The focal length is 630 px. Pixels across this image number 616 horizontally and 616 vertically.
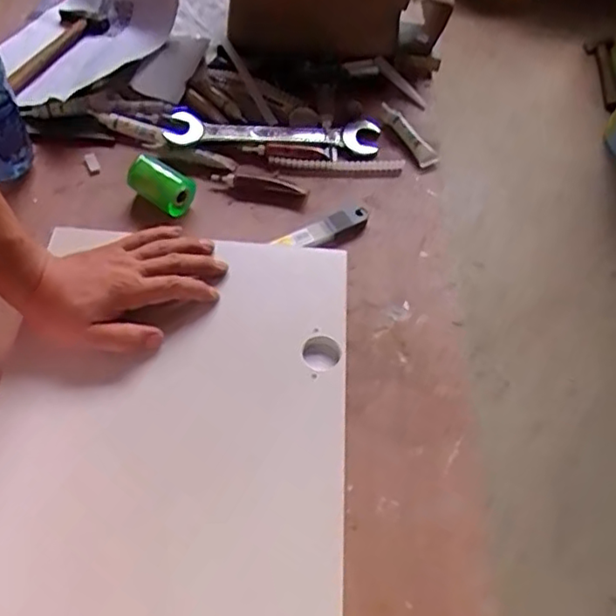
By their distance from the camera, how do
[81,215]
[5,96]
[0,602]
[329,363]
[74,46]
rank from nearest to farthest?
[0,602] → [329,363] → [5,96] → [81,215] → [74,46]

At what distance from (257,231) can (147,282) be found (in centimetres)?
18.7

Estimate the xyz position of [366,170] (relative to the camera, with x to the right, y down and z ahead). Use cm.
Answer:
(7.0, -16.3, 74.4)

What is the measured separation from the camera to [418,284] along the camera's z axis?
26.18 inches

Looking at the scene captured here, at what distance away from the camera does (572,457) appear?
1.278 metres

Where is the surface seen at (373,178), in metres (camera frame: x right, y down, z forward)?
(0.077, -0.152, 0.735)

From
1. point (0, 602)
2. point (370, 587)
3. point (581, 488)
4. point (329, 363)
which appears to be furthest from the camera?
point (581, 488)

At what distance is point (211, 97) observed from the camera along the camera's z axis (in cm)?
78.5

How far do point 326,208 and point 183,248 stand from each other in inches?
7.51

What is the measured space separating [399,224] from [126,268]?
0.306 m

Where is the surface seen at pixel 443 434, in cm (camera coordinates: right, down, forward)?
(12.2, 11.4, 56.5)

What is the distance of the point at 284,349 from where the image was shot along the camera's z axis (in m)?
0.573

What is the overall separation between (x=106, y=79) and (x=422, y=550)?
2.122 ft

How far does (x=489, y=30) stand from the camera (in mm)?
1855

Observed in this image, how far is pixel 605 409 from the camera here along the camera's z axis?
4.760 feet

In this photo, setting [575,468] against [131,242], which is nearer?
[131,242]

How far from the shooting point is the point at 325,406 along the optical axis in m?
0.539

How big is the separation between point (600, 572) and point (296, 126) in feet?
3.431

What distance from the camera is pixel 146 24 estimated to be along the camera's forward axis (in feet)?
2.748

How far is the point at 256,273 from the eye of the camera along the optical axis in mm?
605

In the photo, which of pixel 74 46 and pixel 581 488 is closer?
pixel 74 46

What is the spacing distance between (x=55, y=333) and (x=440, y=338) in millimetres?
358

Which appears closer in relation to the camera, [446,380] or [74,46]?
[446,380]
